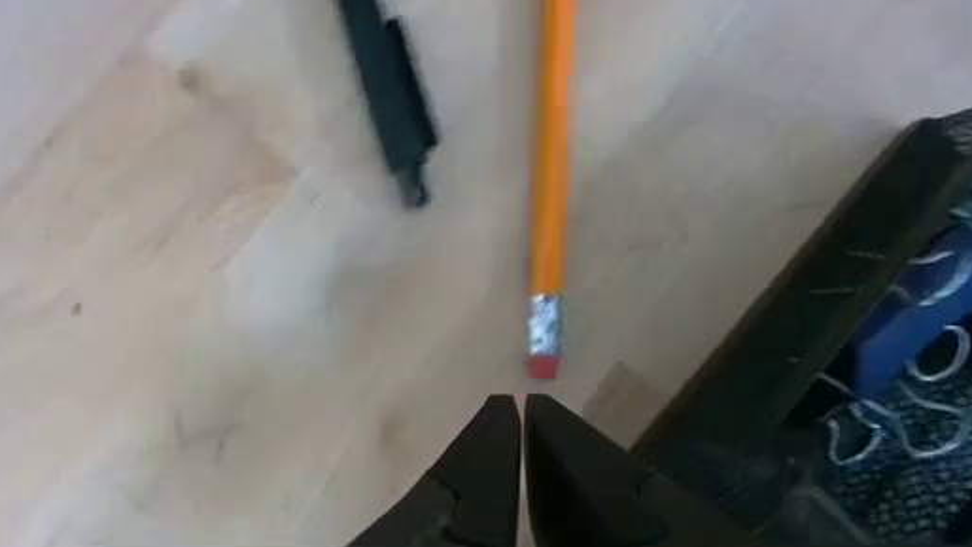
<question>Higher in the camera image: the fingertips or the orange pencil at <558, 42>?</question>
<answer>The orange pencil at <558, 42>.</answer>
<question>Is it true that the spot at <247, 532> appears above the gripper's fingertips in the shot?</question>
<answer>No.</answer>
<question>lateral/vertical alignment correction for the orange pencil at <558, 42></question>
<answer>0.009 m right and 0.067 m up.</answer>
